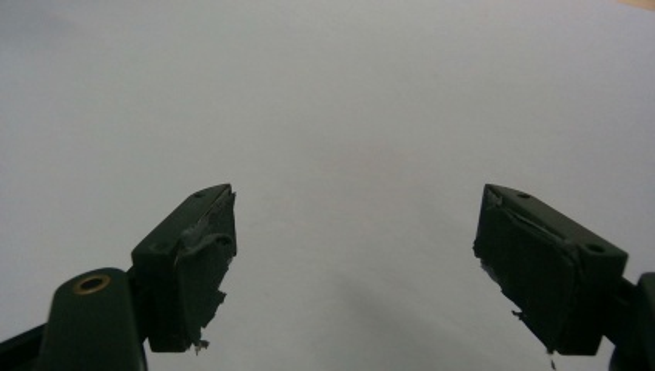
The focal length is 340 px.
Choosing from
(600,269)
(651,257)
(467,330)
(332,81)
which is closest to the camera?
(600,269)

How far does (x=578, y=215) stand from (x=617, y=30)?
0.213 metres

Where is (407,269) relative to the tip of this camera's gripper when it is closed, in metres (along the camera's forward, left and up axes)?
(0.042, -0.028, -0.032)

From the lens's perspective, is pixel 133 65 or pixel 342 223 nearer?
pixel 342 223

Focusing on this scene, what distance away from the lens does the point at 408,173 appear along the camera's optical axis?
0.186m

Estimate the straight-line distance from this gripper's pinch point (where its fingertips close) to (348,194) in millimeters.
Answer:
65

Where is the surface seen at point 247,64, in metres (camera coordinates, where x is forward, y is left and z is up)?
(0.240, 0.056, 0.086)

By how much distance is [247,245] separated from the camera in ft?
0.523

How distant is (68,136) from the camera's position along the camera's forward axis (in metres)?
0.198

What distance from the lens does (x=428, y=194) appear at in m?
0.179

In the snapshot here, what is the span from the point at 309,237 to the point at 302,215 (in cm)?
1.3

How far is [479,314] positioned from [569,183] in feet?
0.326

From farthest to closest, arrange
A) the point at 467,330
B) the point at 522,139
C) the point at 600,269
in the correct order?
the point at 522,139 > the point at 467,330 > the point at 600,269

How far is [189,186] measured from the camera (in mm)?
178

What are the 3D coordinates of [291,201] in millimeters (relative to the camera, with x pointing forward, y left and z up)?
(174, 18, -9)

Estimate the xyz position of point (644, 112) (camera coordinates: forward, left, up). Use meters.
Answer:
(0.223, -0.212, 0.049)

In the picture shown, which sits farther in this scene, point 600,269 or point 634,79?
point 634,79

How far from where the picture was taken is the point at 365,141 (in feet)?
0.655

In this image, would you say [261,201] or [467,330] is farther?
[261,201]

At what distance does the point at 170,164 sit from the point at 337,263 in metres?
0.108

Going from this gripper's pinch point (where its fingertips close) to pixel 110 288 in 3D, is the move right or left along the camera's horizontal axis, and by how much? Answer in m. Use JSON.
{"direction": "left", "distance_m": 0.049}

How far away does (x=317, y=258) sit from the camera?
156 millimetres

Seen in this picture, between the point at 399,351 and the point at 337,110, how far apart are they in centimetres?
14.1

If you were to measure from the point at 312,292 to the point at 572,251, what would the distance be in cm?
10.3

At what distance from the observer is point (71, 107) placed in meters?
0.212

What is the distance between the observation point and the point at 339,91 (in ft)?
0.736

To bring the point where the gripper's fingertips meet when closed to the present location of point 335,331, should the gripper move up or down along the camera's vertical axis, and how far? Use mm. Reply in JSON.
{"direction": "down", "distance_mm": 54}
